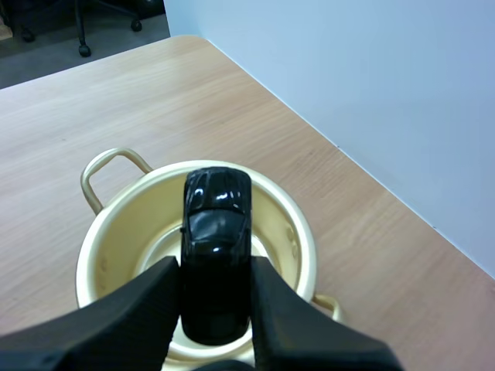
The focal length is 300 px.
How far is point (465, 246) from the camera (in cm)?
29.0
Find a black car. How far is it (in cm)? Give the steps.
Location: (216, 209)
Edges: (214, 345), (216, 167)
Span in pixels = √((216 - 214)² + (345 - 167)²) = 178 px
Actual span ≈ 7.0 cm
Distance from the camera = focal length × actual span / span in pixels = 300 × 7.0 / 178 = 11.8 cm
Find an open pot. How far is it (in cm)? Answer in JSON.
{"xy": [285, 226], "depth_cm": 22.7}
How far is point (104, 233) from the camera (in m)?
0.216
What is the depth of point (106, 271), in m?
0.216
